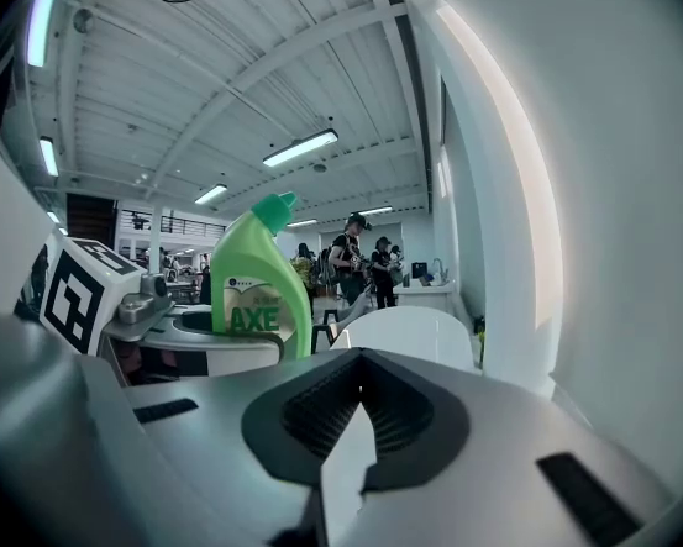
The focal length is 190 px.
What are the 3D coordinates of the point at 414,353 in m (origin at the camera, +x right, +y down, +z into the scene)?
(0.365, 0.418, 0.882)

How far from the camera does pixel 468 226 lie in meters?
1.377

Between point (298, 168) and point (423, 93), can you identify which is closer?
point (423, 93)

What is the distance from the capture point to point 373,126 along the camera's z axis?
2.054 meters

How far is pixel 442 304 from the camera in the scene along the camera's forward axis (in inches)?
54.01

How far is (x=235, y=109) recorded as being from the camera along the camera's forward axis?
63.21 inches

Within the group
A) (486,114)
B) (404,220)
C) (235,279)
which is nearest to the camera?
(235,279)

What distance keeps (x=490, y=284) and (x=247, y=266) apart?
2.190ft

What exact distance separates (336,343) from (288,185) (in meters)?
3.529

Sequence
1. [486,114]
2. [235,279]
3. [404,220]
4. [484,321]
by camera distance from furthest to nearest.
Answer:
[404,220]
[484,321]
[486,114]
[235,279]

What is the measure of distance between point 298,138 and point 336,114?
681 mm

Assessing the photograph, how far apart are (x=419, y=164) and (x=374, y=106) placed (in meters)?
1.424

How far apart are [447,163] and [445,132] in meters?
0.381

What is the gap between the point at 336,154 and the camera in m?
2.770

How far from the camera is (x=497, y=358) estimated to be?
1.459ft

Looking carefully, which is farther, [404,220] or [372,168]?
[404,220]

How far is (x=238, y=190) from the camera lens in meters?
3.803

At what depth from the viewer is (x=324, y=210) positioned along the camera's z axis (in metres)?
4.301

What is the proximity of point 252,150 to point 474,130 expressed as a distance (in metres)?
3.087

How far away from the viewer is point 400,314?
1.181 m

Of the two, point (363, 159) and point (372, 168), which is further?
point (372, 168)

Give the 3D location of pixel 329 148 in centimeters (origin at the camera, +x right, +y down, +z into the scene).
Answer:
(-22.7, -194.5, 257.7)

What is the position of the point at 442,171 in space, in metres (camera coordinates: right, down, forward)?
(1.231, -1.257, 1.899)
